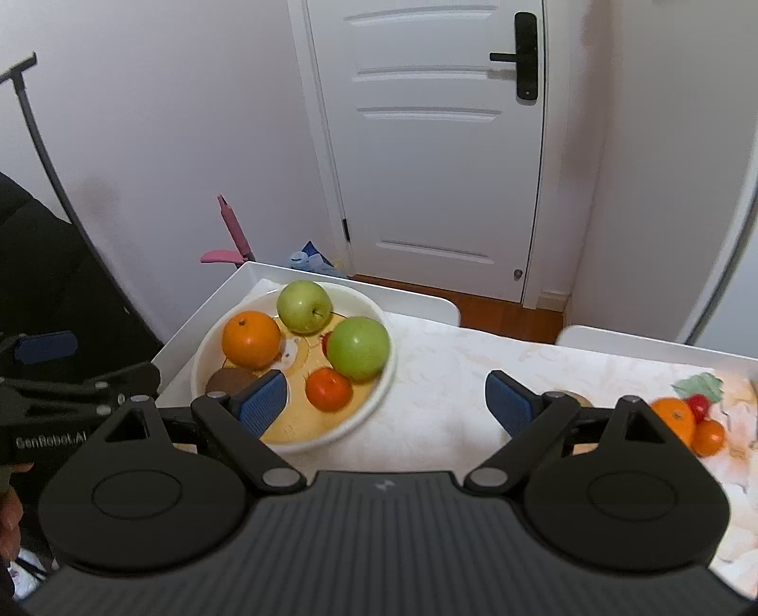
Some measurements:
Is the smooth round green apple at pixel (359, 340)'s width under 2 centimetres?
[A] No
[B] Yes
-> [A]
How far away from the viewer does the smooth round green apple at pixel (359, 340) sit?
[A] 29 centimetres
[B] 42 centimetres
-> [A]
